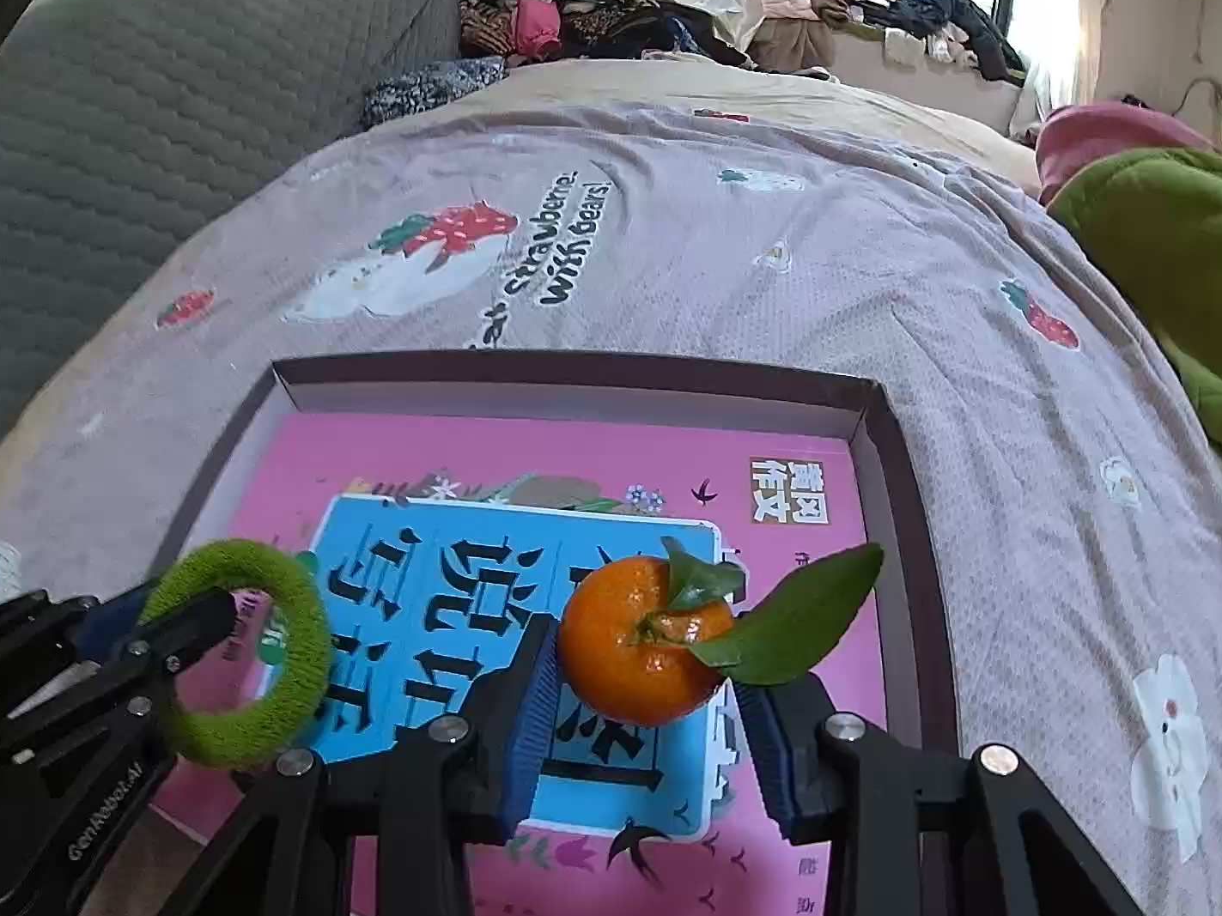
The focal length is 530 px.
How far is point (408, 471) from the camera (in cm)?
21.2
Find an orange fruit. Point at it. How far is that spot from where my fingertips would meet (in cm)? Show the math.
Where the fingertips would meet: pixel (653, 638), depth ≈ 12.9 cm
Orange fruit: pixel (627, 661), depth ≈ 9.8 cm
Forward = object depth − fingertip depth = 9.8 − 12.9 = -3.1 cm
Right of the fingertips ≈ -0.5 cm
Down from the fingertips ≈ -0.4 cm
Total distance = √(forward² + right² + down²) = √((-3.1)² + (-0.5)² + (-0.4)²) = 3.2 cm
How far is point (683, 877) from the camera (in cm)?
12.4
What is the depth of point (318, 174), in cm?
47.2
